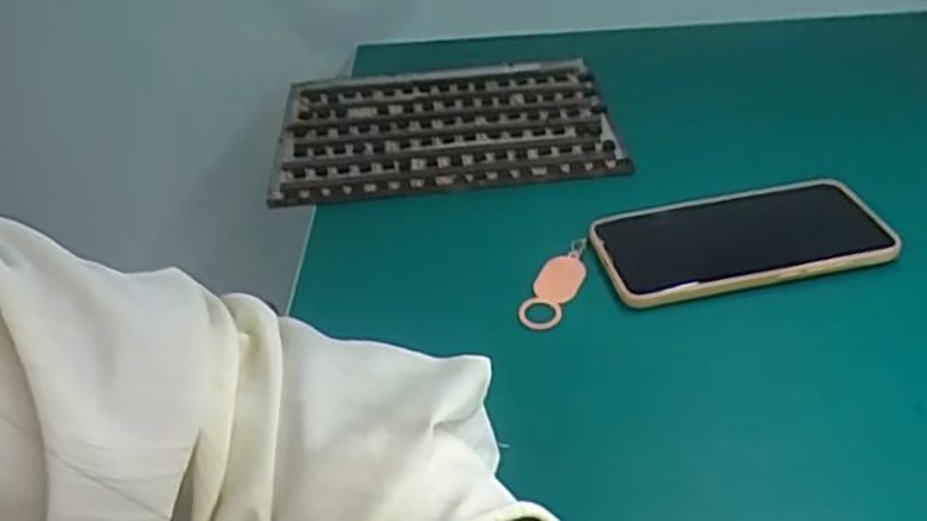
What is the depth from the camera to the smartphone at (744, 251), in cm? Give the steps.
Edges: (603, 267), (878, 216)
Real size parallel to the image plane ≈ 16.2 cm
Size in pixels = √((878 − 603)² + (267 − 216)²) = 280 px
Focal length ≈ 800 px
Distance from the camera = focal length × real size / size in pixels = 800 × 16.2 / 280 = 46.3 cm
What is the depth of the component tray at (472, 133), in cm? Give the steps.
Edges: (275, 154), (612, 122)
Real size parallel to the image plane ≈ 25.1 cm
Size in pixels = √((612 − 275)² + (154 − 122)²) = 339 px
Distance from the camera = focal length × real size / size in pixels = 800 × 25.1 / 339 = 59.2 cm
